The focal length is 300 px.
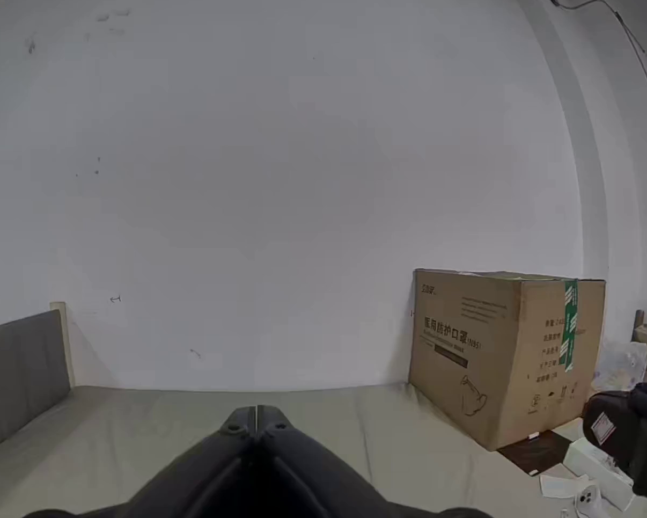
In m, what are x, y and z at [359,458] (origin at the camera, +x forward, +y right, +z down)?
(0.720, 0.124, 0.533)

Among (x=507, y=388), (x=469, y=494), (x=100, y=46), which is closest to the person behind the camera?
(x=469, y=494)

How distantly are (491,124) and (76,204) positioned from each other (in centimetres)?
202.9

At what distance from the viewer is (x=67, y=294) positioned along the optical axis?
95.9 centimetres

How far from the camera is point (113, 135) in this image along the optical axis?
1012 mm

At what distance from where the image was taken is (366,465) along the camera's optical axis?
0.687m

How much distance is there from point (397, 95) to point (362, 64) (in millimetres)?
218

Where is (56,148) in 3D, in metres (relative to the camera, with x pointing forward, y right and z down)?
(0.940, -1.143, -0.538)

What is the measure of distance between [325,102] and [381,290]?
82.9 centimetres

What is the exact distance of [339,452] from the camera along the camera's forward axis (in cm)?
74.7

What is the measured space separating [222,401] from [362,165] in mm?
1103

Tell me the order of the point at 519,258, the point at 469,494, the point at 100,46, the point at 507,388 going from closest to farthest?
the point at 469,494
the point at 507,388
the point at 100,46
the point at 519,258

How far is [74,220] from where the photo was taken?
97.0cm

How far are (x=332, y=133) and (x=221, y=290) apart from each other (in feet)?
2.594

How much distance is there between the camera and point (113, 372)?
3.291 ft

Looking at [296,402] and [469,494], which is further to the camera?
[296,402]

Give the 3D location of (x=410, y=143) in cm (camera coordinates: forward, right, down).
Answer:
(131.0, 40.7, -51.9)

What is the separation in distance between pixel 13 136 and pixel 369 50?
5.893 ft

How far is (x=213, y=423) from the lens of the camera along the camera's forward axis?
2.765 feet

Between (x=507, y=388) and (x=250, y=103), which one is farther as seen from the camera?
(x=250, y=103)

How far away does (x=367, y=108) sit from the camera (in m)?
1.267

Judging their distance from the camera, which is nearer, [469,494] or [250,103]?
[469,494]

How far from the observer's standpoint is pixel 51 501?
324mm
